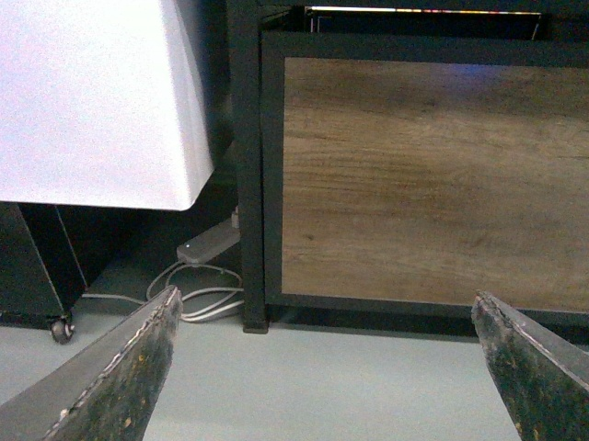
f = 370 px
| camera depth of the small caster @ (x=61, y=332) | 72.4cm. |
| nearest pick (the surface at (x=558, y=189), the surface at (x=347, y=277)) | The surface at (x=558, y=189). |
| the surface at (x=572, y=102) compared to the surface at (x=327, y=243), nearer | The surface at (x=572, y=102). |
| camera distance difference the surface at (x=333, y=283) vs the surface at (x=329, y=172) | 12.3cm. |
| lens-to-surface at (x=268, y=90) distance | 46.2cm. |
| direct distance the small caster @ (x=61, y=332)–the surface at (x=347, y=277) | 57.7cm. |
